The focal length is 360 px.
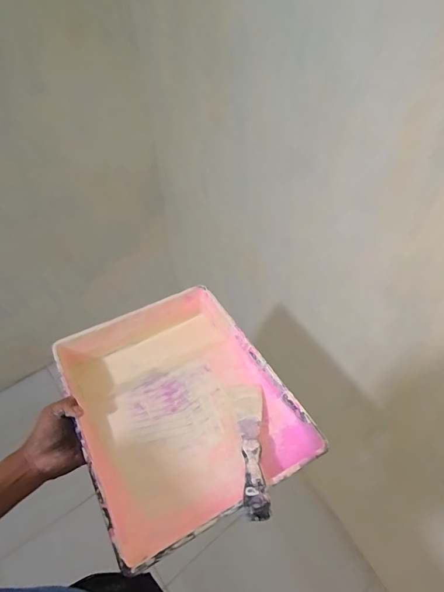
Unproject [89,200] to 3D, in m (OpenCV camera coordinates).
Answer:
(-0.388, -0.280, 1.043)

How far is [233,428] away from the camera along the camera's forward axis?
1.652 feet

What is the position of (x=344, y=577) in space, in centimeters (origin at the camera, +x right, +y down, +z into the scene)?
(39.7, 91.3, 115.3)

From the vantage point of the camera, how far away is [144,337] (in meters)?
0.667

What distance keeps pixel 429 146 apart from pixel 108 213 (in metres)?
0.946

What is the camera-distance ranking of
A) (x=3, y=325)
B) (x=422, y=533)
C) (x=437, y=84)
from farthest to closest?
(x=3, y=325)
(x=422, y=533)
(x=437, y=84)

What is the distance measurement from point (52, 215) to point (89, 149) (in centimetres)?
35.0

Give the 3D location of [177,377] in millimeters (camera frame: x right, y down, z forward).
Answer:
(-73, 133, 580)

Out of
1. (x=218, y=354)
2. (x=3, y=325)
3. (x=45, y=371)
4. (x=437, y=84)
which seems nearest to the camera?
(x=437, y=84)

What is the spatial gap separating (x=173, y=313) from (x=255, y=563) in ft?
3.496

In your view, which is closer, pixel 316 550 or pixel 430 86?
pixel 430 86

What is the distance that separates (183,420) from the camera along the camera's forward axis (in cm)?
52.2

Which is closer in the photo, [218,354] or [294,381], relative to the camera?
[218,354]

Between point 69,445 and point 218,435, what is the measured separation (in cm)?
20.3

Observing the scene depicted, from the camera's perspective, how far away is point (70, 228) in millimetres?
1138

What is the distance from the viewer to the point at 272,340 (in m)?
1.054

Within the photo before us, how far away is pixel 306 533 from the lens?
1234 mm

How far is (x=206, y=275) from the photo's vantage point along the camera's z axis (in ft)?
5.241

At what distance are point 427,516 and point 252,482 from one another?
2.250ft

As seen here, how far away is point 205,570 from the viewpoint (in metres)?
1.216

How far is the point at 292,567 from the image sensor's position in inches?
47.47

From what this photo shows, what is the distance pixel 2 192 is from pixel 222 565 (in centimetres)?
135.5

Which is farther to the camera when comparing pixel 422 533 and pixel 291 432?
pixel 422 533
